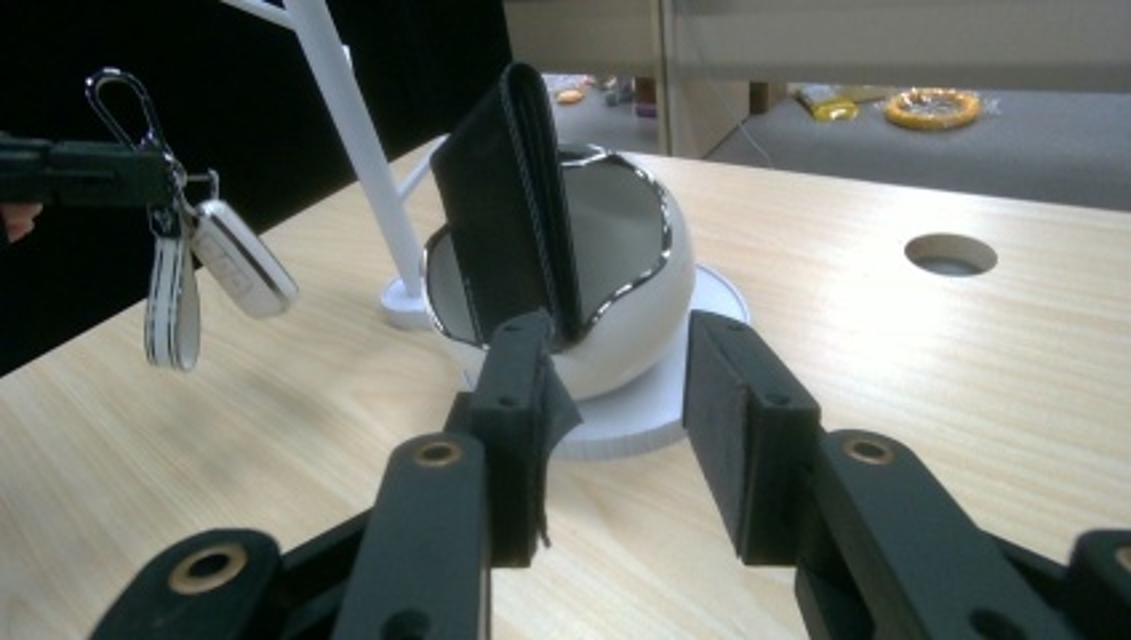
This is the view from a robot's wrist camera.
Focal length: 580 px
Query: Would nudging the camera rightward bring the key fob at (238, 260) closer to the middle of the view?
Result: no
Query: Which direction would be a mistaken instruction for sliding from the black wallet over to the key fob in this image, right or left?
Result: right
